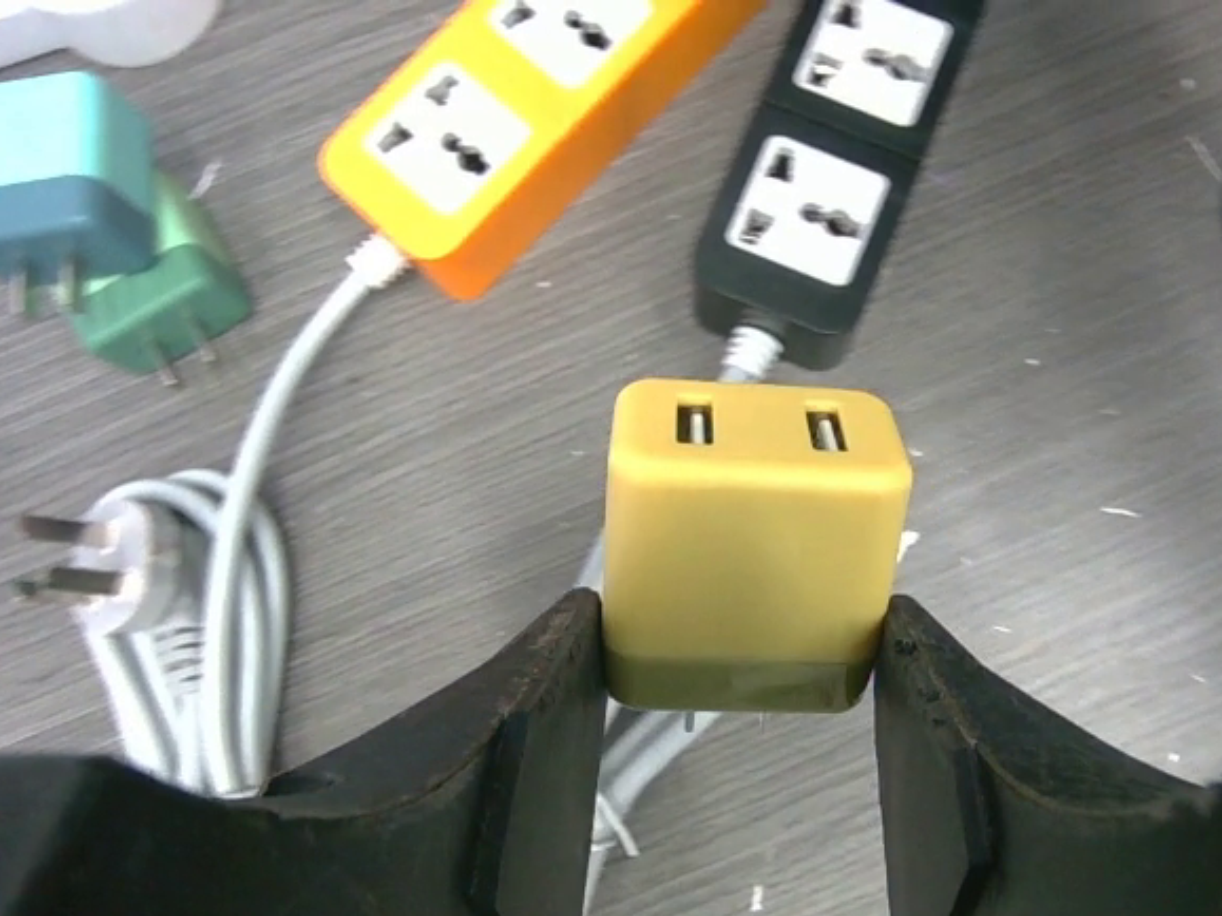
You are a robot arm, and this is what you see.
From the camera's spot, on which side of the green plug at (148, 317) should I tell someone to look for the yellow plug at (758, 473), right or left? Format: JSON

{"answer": "right"}

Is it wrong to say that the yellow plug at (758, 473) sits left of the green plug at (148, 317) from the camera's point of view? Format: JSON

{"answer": "yes"}

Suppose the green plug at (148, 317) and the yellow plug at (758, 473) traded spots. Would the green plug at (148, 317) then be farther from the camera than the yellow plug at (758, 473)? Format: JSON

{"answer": "no"}

